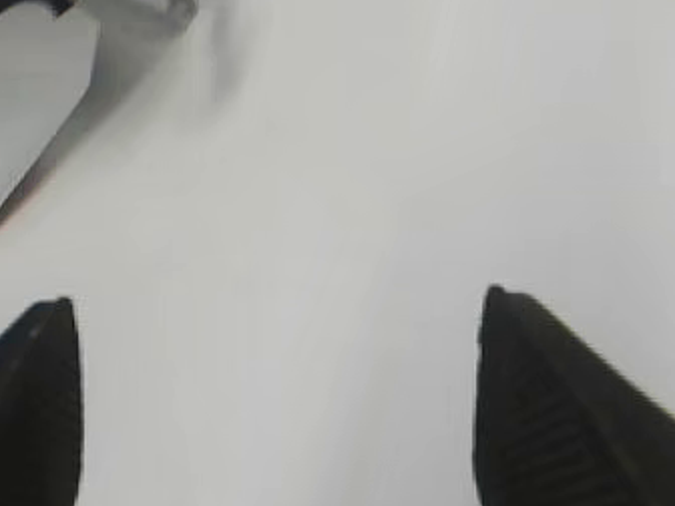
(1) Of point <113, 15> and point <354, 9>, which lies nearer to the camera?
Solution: point <113, 15>
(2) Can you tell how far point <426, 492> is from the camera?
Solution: approx. 36 cm
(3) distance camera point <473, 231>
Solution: approx. 42 cm
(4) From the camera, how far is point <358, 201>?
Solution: approx. 43 cm
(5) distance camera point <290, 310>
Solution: approx. 40 cm
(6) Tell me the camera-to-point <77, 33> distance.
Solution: approx. 38 cm
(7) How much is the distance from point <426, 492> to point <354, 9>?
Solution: approx. 25 cm
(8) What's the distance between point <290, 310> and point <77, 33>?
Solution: approx. 14 cm
